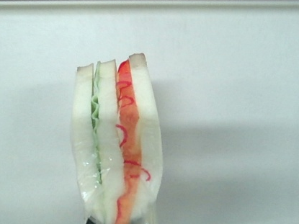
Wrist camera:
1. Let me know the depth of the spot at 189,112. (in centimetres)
28.4 centimetres
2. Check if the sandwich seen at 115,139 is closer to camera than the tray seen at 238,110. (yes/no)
yes
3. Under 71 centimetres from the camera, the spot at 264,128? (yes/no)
yes
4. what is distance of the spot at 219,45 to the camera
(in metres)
0.278 metres
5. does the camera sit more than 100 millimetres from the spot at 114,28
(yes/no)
yes
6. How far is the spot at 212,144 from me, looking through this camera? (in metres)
0.289 metres
